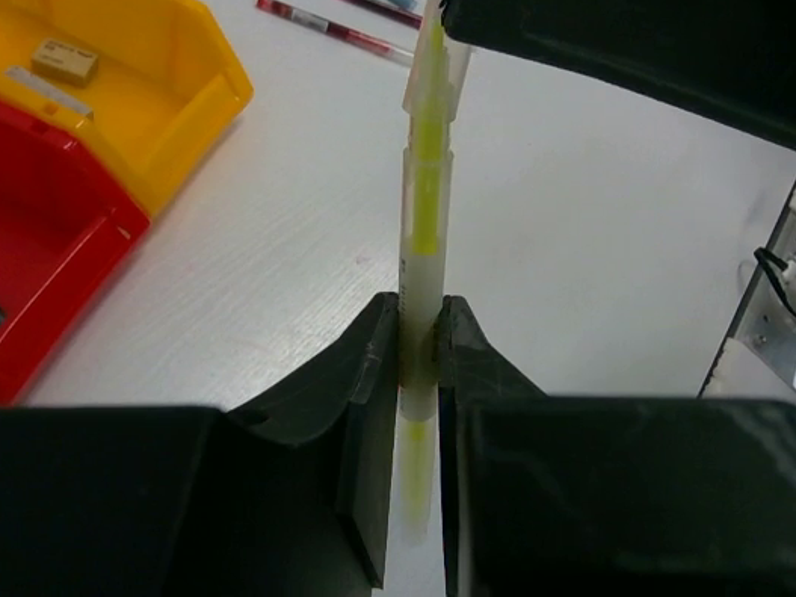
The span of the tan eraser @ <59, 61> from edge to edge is 0.9 inches.
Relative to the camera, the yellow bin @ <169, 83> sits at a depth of 15.5 inches.
